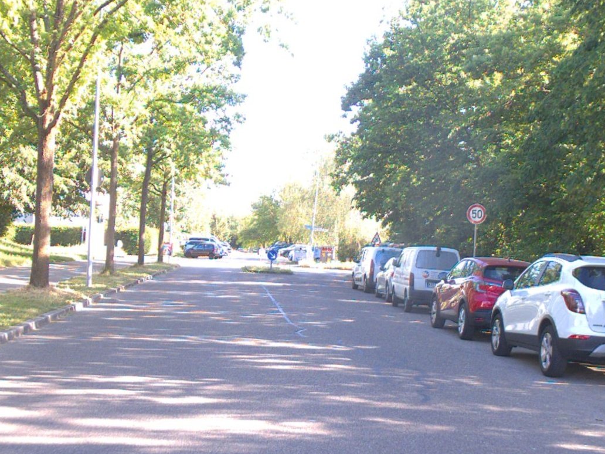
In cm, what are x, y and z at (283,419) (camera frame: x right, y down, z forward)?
(-17, 165, 849)

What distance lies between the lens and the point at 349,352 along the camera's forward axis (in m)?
14.1

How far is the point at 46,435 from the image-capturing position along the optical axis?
7.58 metres

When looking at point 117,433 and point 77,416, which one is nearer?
point 117,433

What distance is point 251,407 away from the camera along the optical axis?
29.8ft

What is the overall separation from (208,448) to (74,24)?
1820cm

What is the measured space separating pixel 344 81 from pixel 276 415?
41535 millimetres

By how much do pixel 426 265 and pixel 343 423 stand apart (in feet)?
58.4

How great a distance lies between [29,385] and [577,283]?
7238mm

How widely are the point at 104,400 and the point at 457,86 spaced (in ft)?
92.7

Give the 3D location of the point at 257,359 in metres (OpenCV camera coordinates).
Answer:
(-0.62, 1.72, 12.88)

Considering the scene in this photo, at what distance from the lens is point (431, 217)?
3878cm

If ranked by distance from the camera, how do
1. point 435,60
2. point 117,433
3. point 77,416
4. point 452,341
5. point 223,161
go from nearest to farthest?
point 117,433, point 77,416, point 452,341, point 435,60, point 223,161

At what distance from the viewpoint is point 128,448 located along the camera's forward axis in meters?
7.15

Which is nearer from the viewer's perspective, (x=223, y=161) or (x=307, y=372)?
(x=307, y=372)

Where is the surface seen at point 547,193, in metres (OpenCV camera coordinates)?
(5.92, -0.77, 22.81)

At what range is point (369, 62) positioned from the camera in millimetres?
47896

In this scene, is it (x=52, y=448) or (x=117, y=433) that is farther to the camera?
(x=117, y=433)

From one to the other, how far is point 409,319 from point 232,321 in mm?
5186

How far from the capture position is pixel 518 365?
13943mm

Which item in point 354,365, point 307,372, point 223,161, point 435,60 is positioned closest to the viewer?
point 307,372

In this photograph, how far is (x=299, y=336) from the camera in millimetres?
16308

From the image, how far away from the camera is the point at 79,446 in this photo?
23.4 feet
